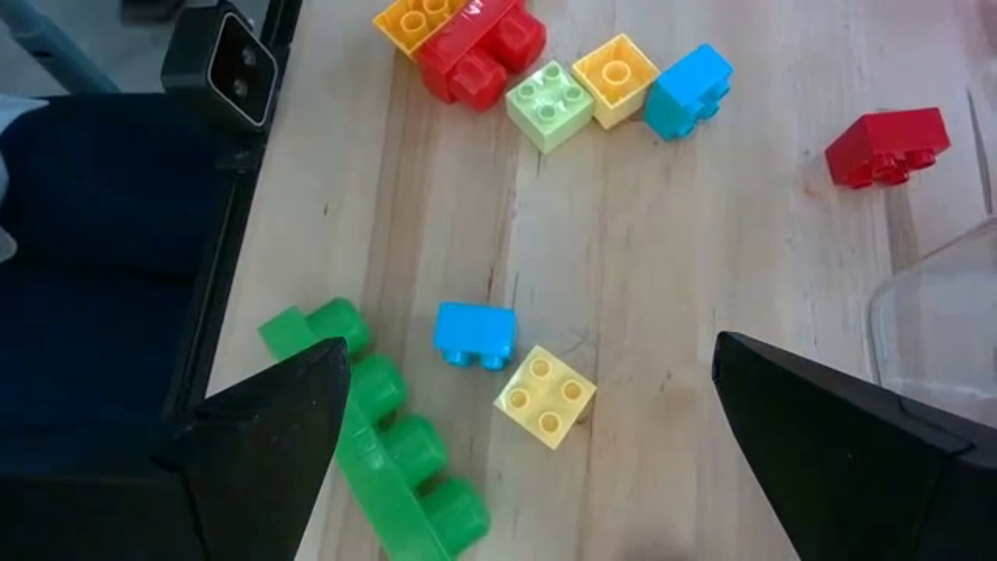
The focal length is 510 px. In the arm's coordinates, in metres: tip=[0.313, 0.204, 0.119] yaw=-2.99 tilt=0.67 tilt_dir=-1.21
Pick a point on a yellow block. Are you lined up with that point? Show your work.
Yellow block: at (546, 396)
Where the gripper would land if lowered vertically: (563, 397)
Offset right in the picture ≈ -0.007 m
Offset up in the picture ≈ 0.000 m
Picture right, in the arm's axes = (cos(yaw), sin(yaw)) = (cos(-2.99), sin(-2.99)) = (-0.989, -0.151)
Picture up, in the arm's axes = (-sin(yaw), cos(yaw)) = (0.151, -0.989)
Move = offset right · picture right + offset up · picture up = -0.007 · (-0.989, -0.151) + 0.000 · (0.151, -0.989) = (0.007, 0.001) m
Target = tip + move = (0.313, 0.204) + (0.007, 0.001) = (0.320, 0.205) m
Distance to move = √(0.007² + 0.001²) = 0.007 m
Lined up (within 0.02 m)? 0.007 < 0.02, so yes
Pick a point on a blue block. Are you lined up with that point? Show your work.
Blue block: at (475, 328)
Where the gripper would land if lowered vertically: (563, 397)
Offset right in the picture ≈ -0.034 m
Offset up in the picture ≈ 0.026 m
Picture right, in the arm's axes = (cos(yaw), sin(yaw)) = (cos(-2.99), sin(-2.99)) = (-0.989, -0.151)
Picture up, in the arm's axes = (-sin(yaw), cos(yaw)) = (0.151, -0.989)
Move = offset right · picture right + offset up · picture up = -0.034 · (-0.989, -0.151) + 0.026 · (0.151, -0.989) = (0.038, -0.021) m
Target = tip + move = (0.313, 0.204) + (0.038, -0.021) = (0.351, 0.183) m
Distance to move = √(0.038² + (-0.021)²) = 0.043 m
Lined up (within 0.02 m)? 0.043 ≥ 0.02, so no
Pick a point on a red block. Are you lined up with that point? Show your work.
Red block: at (891, 145)
Where the gripper would land if lowered vertically: (563, 397)
Offset right in the picture ≈ 0.143 m
Offset up in the picture ≈ 0.104 m
Picture right, in the arm's axes = (cos(yaw), sin(yaw)) = (cos(-2.99), sin(-2.99)) = (-0.989, -0.151)
Picture up, in the arm's axes = (-sin(yaw), cos(yaw)) = (0.151, -0.989)
Move = offset right · picture right + offset up · picture up = 0.143 · (-0.989, -0.151) + 0.104 · (0.151, -0.989) = (-0.126, -0.124) m
Target = tip + move = (0.313, 0.204) + (-0.126, -0.124) = (0.187, 0.080) m
Distance to move = √((-0.126)² + (-0.124)²) = 0.177 m
Lined up (within 0.02 m)? 0.177 ≥ 0.02, so no
